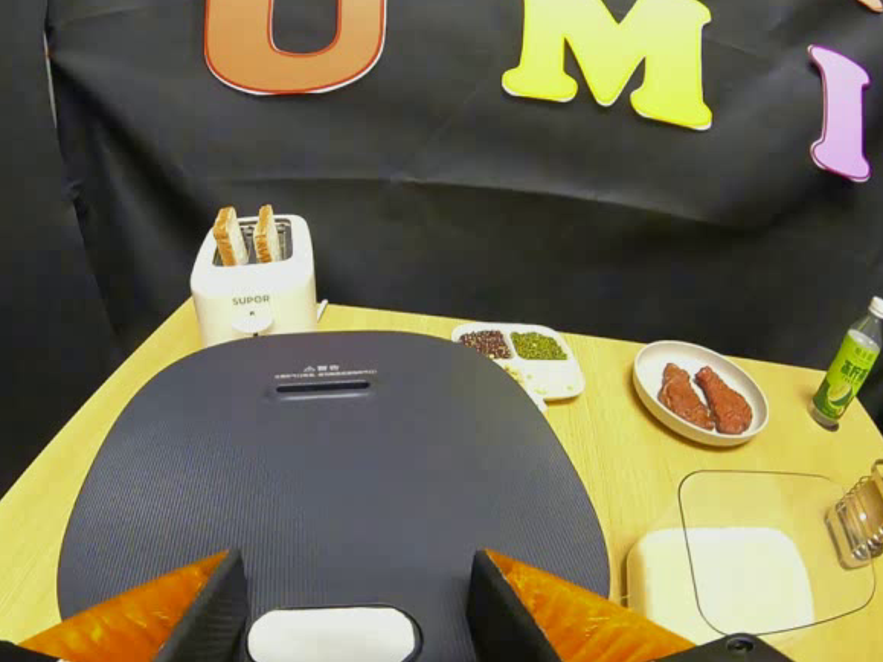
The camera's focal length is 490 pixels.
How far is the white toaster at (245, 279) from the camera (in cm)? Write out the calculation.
True span ≈ 11.1 cm
Edges: (190, 288), (312, 269)
Span in the image = √((312 − 190)² + (288 − 269)²) = 123 px
Distance from the camera = focal length × true span ÷ span in the image = 490 × 11.1 ÷ 123 = 44.2 cm
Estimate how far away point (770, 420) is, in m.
0.452
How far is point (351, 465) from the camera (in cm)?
18.5
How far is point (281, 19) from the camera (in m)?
0.521
